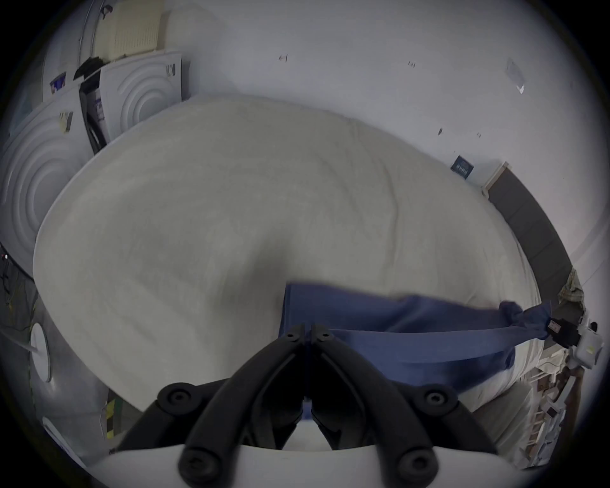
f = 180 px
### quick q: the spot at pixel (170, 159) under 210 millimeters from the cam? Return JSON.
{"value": false}

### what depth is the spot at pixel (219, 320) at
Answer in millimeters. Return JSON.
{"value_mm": 175}

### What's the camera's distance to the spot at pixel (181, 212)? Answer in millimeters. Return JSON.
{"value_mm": 238}

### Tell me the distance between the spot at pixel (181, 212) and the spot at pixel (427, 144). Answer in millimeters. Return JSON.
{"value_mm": 1258}

